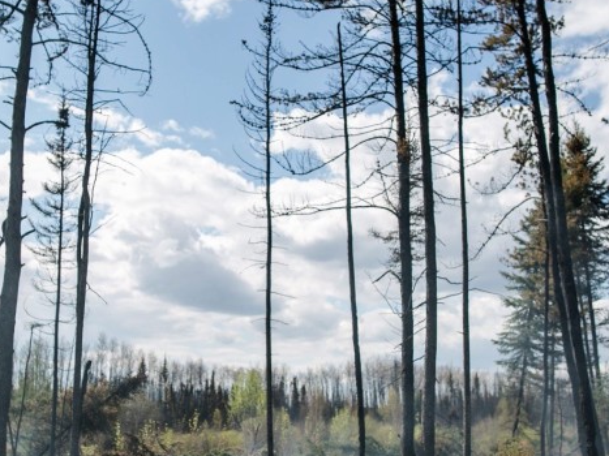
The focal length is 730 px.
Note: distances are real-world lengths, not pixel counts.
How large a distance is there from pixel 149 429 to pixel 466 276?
18.3 metres

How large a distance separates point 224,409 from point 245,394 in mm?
6183

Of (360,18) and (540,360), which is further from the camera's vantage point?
(540,360)

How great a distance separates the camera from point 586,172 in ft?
93.4

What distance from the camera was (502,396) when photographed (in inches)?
1962

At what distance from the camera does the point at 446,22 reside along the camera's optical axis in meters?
15.2

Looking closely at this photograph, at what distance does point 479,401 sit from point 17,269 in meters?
72.7

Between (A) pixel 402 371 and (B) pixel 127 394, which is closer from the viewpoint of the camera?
(A) pixel 402 371

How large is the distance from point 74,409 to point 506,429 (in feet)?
79.2

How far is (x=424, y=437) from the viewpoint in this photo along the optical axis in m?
15.1

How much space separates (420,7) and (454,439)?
27033 mm

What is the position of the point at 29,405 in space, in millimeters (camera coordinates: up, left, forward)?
(-6779, 10488, 27030)

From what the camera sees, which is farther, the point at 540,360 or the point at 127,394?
the point at 540,360

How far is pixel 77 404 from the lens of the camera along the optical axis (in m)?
15.0

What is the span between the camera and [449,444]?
3648 centimetres

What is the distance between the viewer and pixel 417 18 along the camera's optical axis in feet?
50.8

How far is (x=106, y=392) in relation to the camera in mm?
26873

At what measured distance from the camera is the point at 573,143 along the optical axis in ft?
86.8

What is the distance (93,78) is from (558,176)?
10.4m

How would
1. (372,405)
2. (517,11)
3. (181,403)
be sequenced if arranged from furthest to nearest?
(372,405) > (181,403) > (517,11)

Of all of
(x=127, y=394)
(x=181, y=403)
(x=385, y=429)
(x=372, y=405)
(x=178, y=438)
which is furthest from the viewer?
(x=372, y=405)

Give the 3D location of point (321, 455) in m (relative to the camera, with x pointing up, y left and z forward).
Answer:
(-11.36, -0.78, 36.56)

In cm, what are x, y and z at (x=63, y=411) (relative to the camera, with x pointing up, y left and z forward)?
(-566, 746, 2200)
